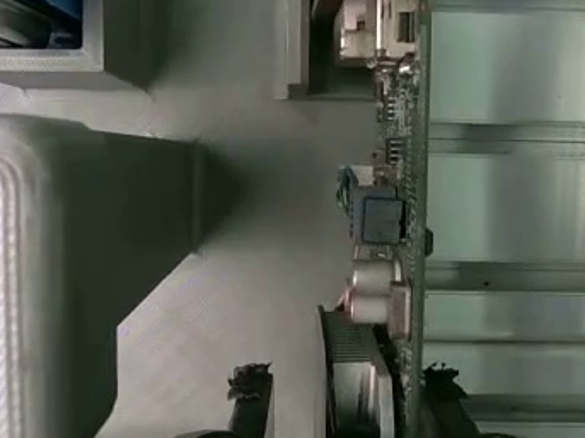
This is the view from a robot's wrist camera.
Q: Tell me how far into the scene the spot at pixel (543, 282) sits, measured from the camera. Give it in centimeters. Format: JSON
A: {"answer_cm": 19.4}
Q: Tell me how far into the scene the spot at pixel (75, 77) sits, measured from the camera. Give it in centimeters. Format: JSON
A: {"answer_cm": 15.8}
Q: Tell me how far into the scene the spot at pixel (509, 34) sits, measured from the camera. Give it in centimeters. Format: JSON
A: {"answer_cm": 18.6}
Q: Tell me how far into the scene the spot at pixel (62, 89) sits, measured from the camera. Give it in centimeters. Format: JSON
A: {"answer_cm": 18.5}
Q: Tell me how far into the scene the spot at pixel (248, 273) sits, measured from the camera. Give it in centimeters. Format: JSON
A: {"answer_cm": 19.1}
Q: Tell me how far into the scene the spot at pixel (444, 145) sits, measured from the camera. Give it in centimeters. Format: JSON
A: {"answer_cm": 19.1}
